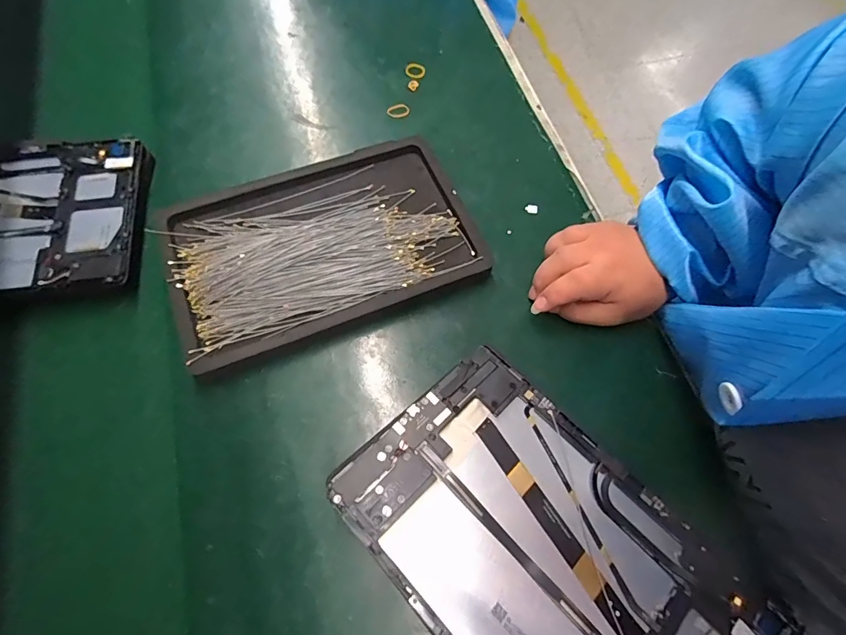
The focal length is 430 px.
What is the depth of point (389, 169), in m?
0.352
